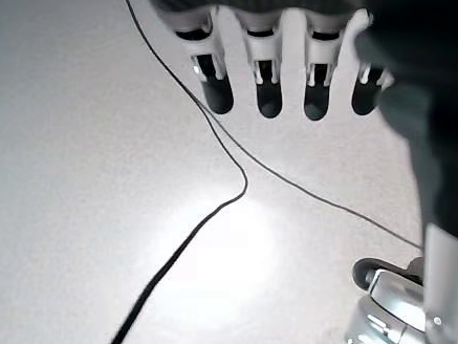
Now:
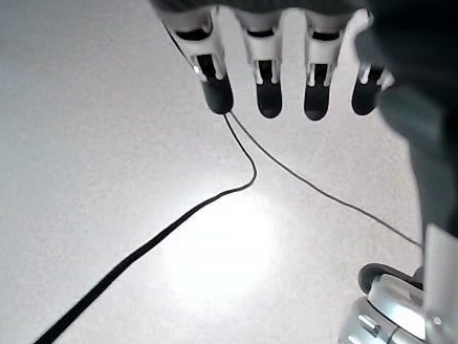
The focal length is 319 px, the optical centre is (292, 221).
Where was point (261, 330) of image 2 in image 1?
[262, 333]
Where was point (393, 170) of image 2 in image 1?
[378, 169]
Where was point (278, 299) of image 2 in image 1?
[276, 301]
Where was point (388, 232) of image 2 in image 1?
[377, 228]
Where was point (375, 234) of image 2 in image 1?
[366, 231]
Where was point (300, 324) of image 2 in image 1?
[299, 324]
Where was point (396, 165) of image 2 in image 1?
[381, 164]
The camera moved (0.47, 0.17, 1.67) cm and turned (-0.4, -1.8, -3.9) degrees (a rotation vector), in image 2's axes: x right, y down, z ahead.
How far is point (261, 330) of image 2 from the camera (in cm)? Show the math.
Same point in image 1: (262, 333)
Lens distortion: small
Corrected for the turn = (262, 333) rotated by (0.4, 1.8, 3.9) degrees = (265, 328)
Parallax in x = 265 - 261 = 4 px, too small to triangulate
Estimated depth ~ 57.7 cm
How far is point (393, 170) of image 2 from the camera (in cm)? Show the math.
Same point in image 1: (378, 169)
Lens distortion: small
Corrected for the turn = (378, 169) rotated by (0.4, 1.8, 3.9) degrees = (392, 173)
Parallax in y = 173 - 170 = 3 px, too small to triangulate
Estimated depth ~ 61.3 cm
